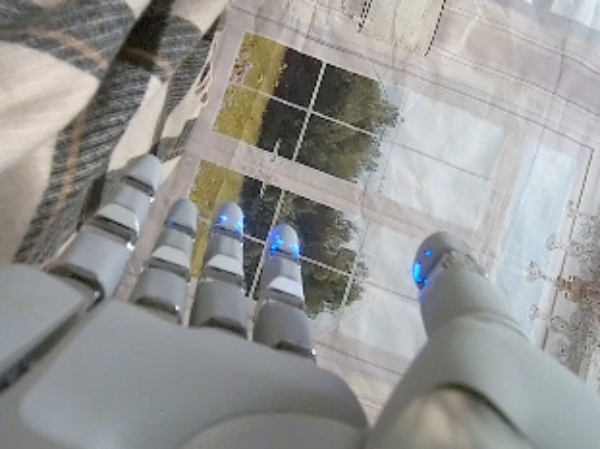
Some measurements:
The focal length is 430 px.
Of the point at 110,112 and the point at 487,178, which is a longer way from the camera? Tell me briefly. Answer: Probably the point at 487,178.
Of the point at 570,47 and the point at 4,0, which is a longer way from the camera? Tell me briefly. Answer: Probably the point at 570,47.
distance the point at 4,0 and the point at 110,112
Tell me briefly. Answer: Around 65 mm.
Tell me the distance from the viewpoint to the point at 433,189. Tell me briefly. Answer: Roughly 651 mm.
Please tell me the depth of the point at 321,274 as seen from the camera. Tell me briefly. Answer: Close to 620 mm.
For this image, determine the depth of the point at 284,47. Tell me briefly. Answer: About 639 mm from the camera.
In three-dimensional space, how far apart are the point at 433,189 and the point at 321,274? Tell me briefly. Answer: My estimate is 203 mm.
